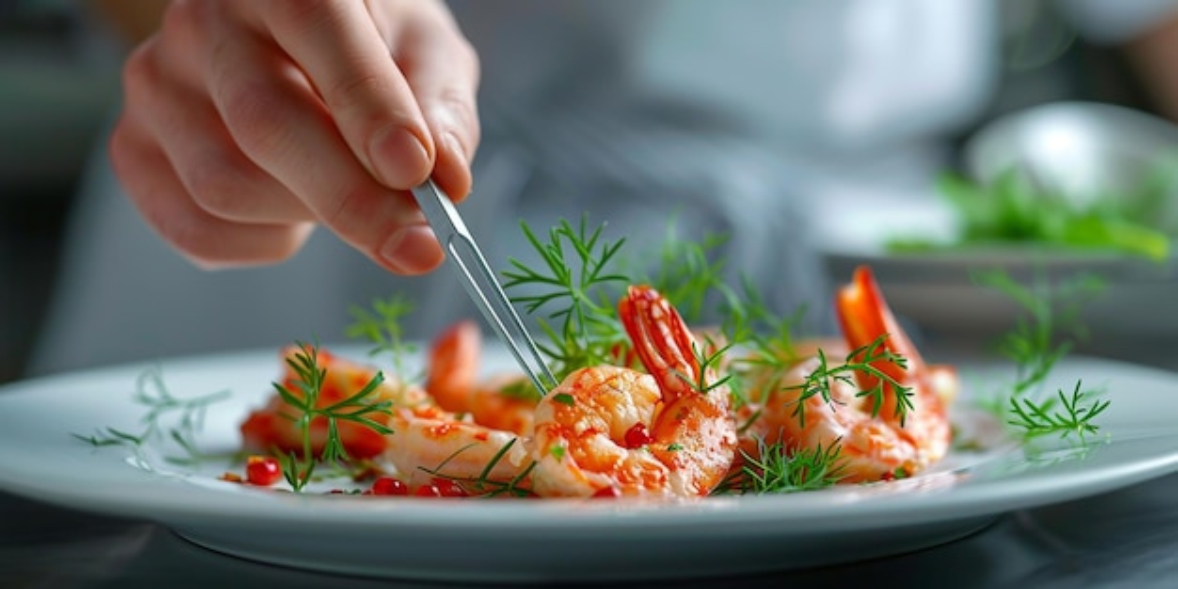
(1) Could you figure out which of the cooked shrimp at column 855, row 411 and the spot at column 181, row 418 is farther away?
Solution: the spot at column 181, row 418
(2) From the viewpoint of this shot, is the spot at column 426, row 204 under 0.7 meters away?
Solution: yep
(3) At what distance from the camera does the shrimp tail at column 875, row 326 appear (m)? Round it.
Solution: ~0.57 meters
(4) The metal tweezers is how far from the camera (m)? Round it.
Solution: ~0.52 meters
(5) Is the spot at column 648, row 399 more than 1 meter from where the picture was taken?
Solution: nope
